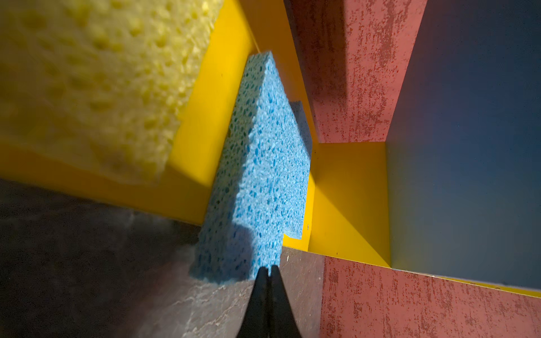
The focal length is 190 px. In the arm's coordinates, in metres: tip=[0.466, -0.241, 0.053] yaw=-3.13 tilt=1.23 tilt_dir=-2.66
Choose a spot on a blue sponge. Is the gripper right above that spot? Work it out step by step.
Blue sponge: pixel (258, 197)
Spot straight below the gripper: (249, 270)
Error right in the image ≈ 0.008 m
Error up in the image ≈ 0.035 m
Image right, in the arm's axes = (cos(yaw), sin(yaw)) = (cos(-3.13), sin(-3.13)) = (-1.000, -0.012)
Image up, in the arm's axes = (-sin(yaw), cos(yaw)) = (0.012, -1.000)
Move = error right × image right + error up × image up = 0.008 × (-1.000, -0.012) + 0.035 × (0.012, -1.000) = (-0.008, -0.035) m
Target = tip + move = (0.466, -0.241) + (-0.008, -0.035) = (0.458, -0.276) m
Distance to move = √((-0.008)² + (-0.035)²) = 0.036 m
Lined up (within 0.02 m)? 0.036 ≥ 0.02, so no
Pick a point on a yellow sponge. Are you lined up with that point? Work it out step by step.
Yellow sponge: pixel (100, 62)
Spot straight below the gripper: (249, 270)
Error right in the image ≈ -0.064 m
Error up in the image ≈ 0.072 m
Image right, in the arm's axes = (cos(yaw), sin(yaw)) = (cos(-3.13), sin(-3.13)) = (-1.000, -0.012)
Image up, in the arm's axes = (-sin(yaw), cos(yaw)) = (0.012, -1.000)
Move = error right × image right + error up × image up = -0.064 × (-1.000, -0.012) + 0.072 × (0.012, -1.000) = (0.065, -0.071) m
Target = tip + move = (0.466, -0.241) + (0.065, -0.071) = (0.531, -0.312) m
Distance to move = √(0.065² + (-0.071)²) = 0.096 m
Lined up (within 0.02 m)? 0.096 ≥ 0.02, so no
